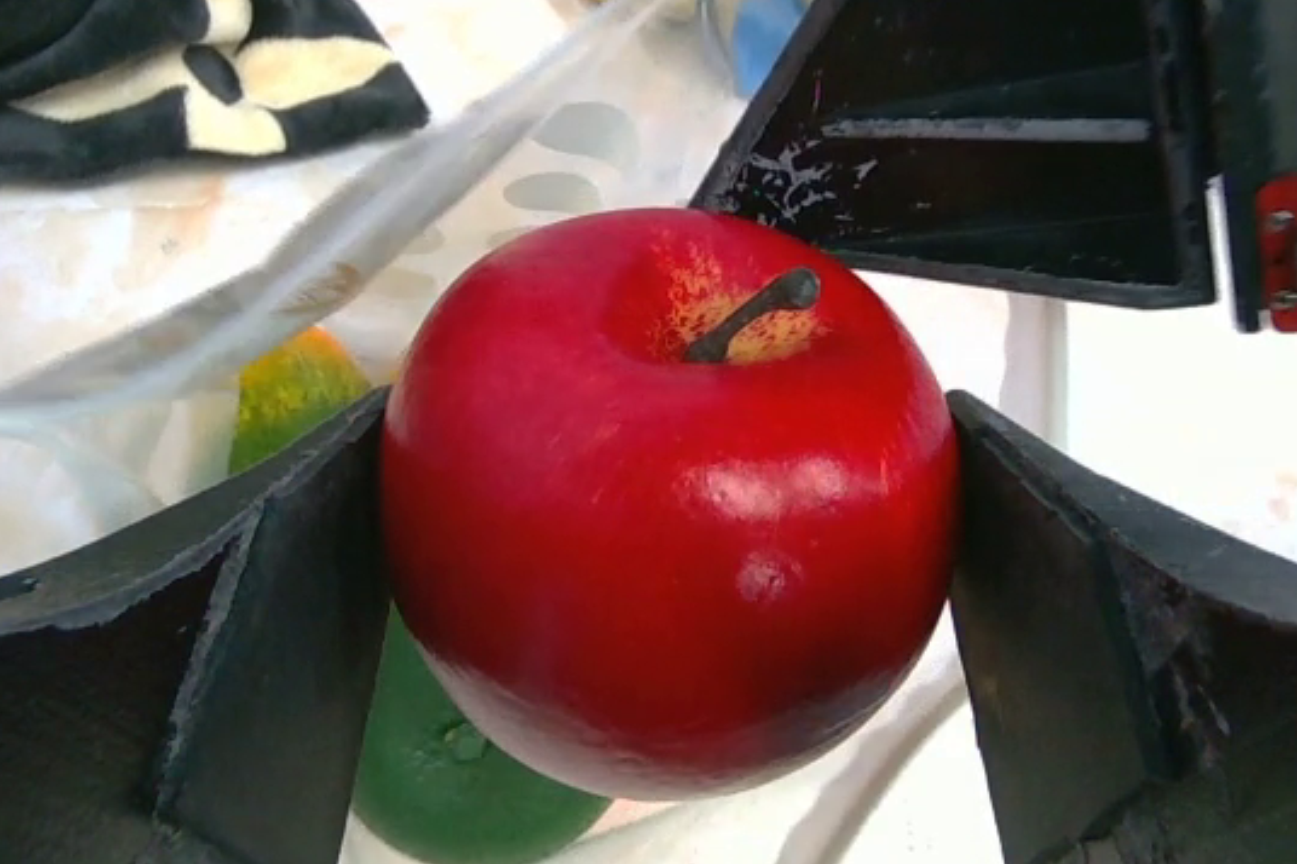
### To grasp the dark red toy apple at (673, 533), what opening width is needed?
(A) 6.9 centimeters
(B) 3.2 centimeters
A

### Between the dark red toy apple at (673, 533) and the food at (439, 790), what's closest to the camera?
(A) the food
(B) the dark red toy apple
B

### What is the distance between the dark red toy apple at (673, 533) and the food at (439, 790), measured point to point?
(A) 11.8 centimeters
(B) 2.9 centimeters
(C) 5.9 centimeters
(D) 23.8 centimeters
A

